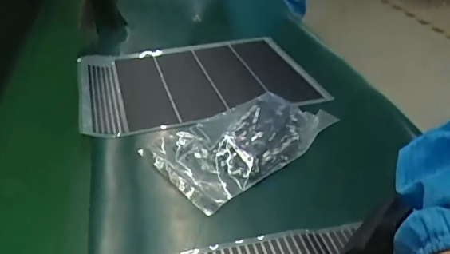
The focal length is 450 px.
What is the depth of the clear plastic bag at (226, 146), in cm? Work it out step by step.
Edges: (188, 200), (323, 110)
Physical size ≈ 17.4 cm
Size in the image = √((323 - 188)² + (200 - 110)²) = 162 px
Distance = focal length × physical size / size in the image = 450 × 17.4 / 162 = 48.3 cm
